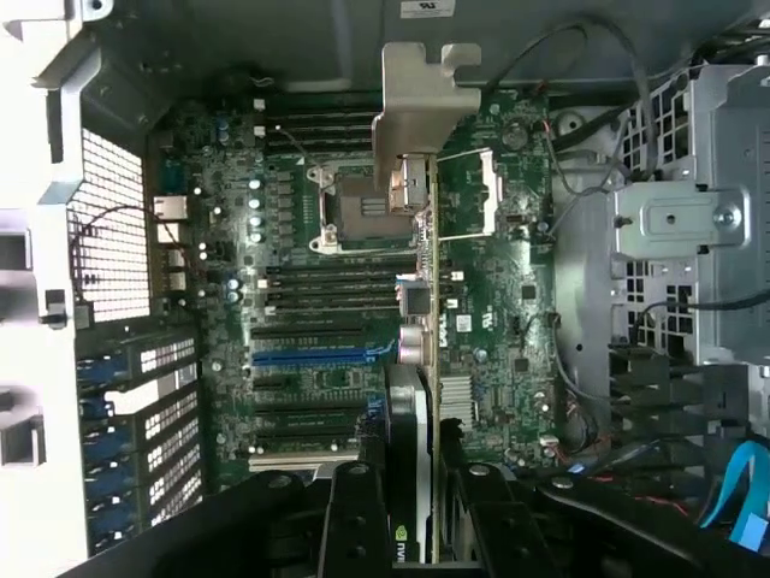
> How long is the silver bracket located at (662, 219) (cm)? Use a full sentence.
Measured along its longest side, the silver bracket located at (662, 219) is about 8.9cm.
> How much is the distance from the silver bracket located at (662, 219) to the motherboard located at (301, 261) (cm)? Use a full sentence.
A straight line from the silver bracket located at (662, 219) to the motherboard located at (301, 261) would be 25.4cm long.
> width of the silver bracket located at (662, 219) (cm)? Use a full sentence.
The real width of the silver bracket located at (662, 219) is roughly 4.7cm.
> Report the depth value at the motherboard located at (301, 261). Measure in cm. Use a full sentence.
From where the picture was taken, the motherboard located at (301, 261) is about 37.4cm away.
